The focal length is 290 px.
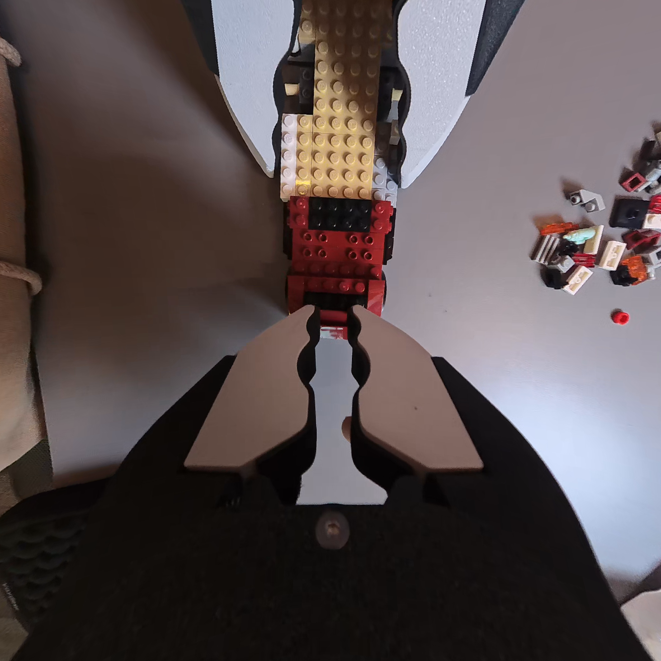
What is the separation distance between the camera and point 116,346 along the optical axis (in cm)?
19.2

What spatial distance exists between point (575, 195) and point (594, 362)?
106 mm

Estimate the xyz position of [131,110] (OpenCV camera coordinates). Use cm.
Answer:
(-11.3, -12.4, 16.3)

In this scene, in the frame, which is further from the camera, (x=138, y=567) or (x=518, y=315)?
(x=518, y=315)

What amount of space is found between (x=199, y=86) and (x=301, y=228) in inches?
3.99

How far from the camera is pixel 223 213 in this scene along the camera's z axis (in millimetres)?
174

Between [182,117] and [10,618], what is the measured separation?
7.176 ft

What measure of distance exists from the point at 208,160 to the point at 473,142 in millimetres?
153

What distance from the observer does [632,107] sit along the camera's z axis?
15.8cm

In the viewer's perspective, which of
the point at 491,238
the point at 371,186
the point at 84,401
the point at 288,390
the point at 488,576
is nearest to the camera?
the point at 488,576

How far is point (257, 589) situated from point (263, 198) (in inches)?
6.94

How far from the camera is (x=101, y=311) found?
0.188 metres

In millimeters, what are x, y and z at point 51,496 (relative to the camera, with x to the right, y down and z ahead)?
(-198, 117, 208)

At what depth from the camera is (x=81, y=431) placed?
8.08 inches

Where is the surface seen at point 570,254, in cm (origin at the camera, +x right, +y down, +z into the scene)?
(14.3, -4.5, 17.0)

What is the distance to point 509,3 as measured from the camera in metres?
0.087

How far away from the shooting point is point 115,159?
16.9 cm

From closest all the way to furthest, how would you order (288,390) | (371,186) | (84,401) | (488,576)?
1. (488,576)
2. (288,390)
3. (371,186)
4. (84,401)

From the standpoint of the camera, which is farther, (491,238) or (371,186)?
(491,238)

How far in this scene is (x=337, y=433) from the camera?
0.203 metres

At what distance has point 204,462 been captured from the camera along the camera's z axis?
64mm

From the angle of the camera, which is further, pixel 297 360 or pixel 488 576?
pixel 297 360

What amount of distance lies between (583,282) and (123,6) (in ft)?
0.986
